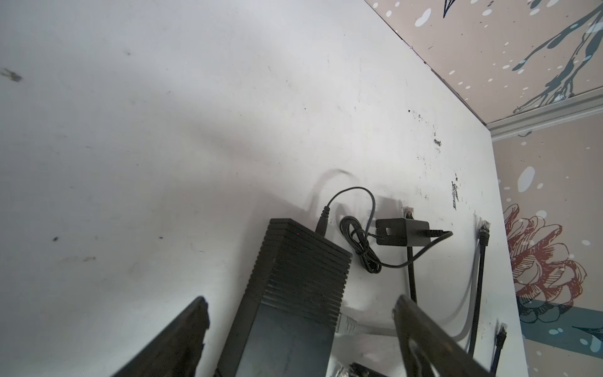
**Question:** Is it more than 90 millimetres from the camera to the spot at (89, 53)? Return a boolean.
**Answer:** true

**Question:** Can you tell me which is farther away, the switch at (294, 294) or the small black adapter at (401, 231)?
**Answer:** the small black adapter

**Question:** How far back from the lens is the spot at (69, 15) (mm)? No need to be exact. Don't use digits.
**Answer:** one hundred fourteen millimetres

